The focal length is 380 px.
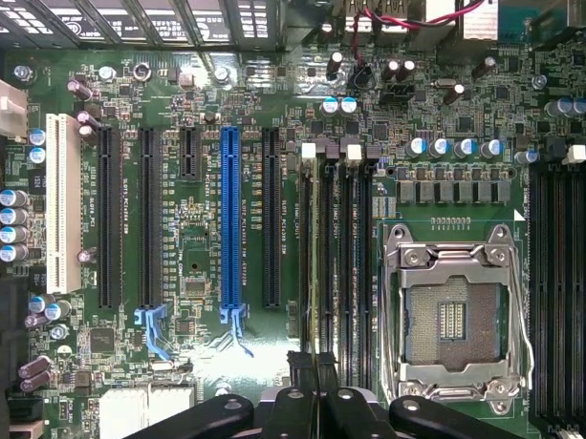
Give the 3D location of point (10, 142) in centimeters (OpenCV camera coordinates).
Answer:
(-14.4, -3.9, 19.2)

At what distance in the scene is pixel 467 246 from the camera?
20.0 cm

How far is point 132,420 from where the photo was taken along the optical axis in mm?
185

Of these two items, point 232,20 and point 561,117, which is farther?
point 561,117

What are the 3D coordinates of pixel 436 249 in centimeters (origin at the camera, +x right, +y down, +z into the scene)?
(7.6, 1.6, 19.8)

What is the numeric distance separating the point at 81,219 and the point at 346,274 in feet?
0.459

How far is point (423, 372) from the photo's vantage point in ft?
0.641

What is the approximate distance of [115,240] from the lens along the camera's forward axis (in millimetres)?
193

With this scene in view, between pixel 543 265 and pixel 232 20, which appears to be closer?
pixel 232 20

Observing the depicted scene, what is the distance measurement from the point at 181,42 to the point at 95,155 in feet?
0.239

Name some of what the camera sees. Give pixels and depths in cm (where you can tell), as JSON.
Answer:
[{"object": "thin green ram stick", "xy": [315, 265]}, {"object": "silver CPU socket", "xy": [455, 316], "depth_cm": 19.9}]

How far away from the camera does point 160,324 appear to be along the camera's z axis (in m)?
0.195

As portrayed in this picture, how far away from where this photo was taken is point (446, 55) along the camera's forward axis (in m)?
0.197

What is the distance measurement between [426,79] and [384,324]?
0.439 ft

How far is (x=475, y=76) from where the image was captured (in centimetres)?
20.3

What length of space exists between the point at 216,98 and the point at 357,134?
0.076 metres

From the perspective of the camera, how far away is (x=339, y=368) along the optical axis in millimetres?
196
